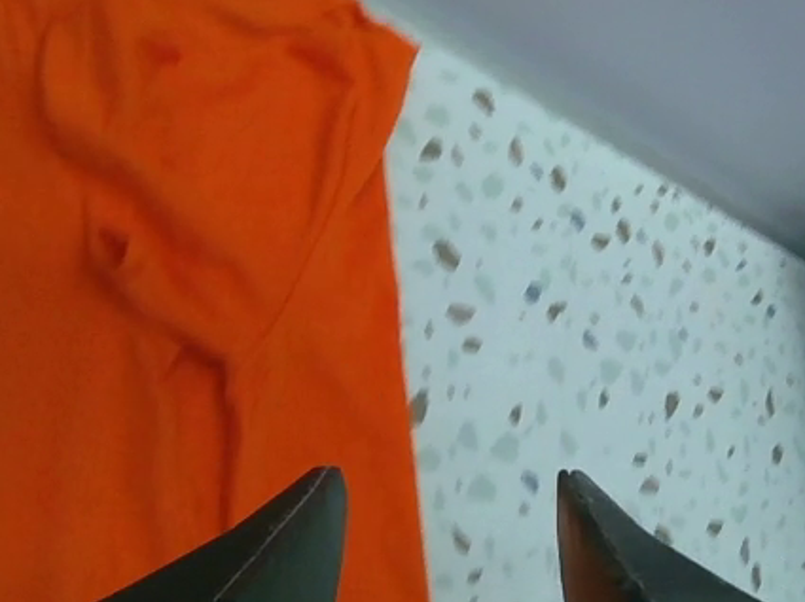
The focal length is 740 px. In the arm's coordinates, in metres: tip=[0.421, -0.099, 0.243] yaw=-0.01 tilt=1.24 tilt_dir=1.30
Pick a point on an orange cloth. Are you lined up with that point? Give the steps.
Orange cloth: pixel (146, 260)
Spot straight below the gripper: (160, 545)
Error right in the image ≈ -0.024 m
Error up in the image ≈ 0.124 m
Image right, in the arm's axes = (cos(yaw), sin(yaw)) = (cos(-0.01), sin(-0.01)) = (1.000, -0.010)
Image up, in the arm's axes = (-sin(yaw), cos(yaw)) = (0.010, 1.000)
Move = error right × image right + error up × image up = -0.024 × (1.000, -0.010) + 0.124 × (0.010, 1.000) = (-0.023, 0.124) m
Target = tip + move = (0.421, -0.099) + (-0.023, 0.124) = (0.398, 0.025) m
Distance to move = √((-0.023)² + 0.124²) = 0.126 m
Lined up (within 0.02 m)? 0.126 ≥ 0.02, so no
